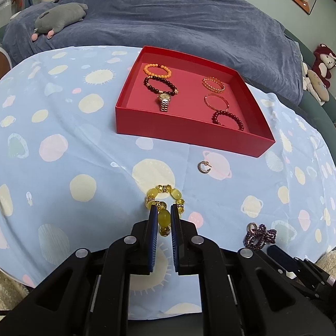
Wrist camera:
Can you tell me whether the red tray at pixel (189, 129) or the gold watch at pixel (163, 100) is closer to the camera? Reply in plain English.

The nearer one is the red tray.

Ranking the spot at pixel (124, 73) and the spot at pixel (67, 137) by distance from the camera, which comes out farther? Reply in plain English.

the spot at pixel (124, 73)

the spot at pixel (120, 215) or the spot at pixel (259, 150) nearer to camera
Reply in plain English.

The spot at pixel (120, 215) sits closer.

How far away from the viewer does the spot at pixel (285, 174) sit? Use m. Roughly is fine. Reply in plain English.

The camera is 0.25m from the spot at pixel (285, 174).

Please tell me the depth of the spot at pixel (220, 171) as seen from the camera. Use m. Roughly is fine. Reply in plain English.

The depth is 0.22m.

